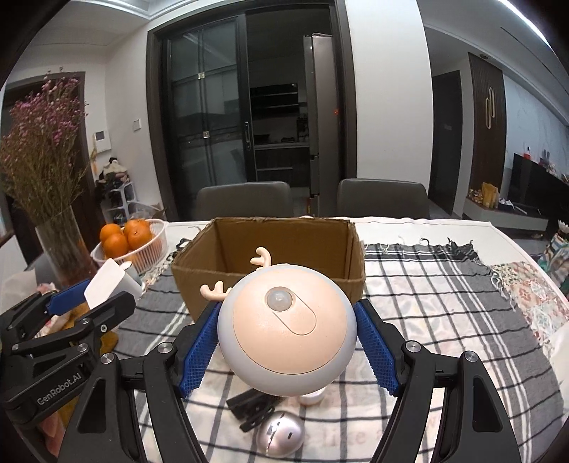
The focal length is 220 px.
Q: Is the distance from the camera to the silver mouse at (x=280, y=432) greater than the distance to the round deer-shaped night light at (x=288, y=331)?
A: Yep.
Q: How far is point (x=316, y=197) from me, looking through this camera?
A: 179.9 centimeters.
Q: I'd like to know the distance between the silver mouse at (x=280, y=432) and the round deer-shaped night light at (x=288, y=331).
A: 18.6 centimeters.
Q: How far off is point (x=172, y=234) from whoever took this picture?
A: 68.3 centimeters.
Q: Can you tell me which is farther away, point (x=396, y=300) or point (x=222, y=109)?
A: Point (x=222, y=109).
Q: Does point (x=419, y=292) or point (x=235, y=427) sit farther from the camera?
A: Point (x=419, y=292).
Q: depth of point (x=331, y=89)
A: 131.2 centimeters.
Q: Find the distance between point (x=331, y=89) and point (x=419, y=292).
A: 156.9 centimeters.
